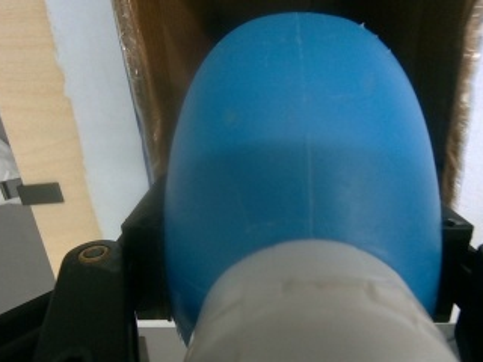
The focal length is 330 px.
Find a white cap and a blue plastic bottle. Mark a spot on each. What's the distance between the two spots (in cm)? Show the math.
White cap: pixel (310, 303), depth: about 5.0 cm
Blue plastic bottle: pixel (301, 163), depth: about 6.6 cm
Gap in the image plane: about 2.2 cm
Depth gap = 6.6 - 5.0 = 1.6 cm
Distance = sqrt(gap in the image plane^2 + depth gap^2) = sqrt(2.2^2 + 1.6^2) = 2.7 cm
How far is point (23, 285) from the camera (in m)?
1.229
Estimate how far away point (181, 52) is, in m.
0.126
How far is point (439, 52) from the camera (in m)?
0.099
